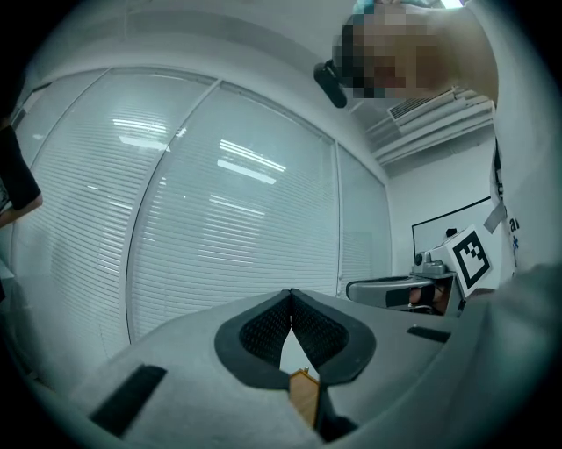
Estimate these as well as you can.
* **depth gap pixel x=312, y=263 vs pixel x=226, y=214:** 19.4 centimetres.
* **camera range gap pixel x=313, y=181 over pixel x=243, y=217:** 26.8 centimetres.
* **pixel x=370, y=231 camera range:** 115.3 centimetres.
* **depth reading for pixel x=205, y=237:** 49.5 centimetres.
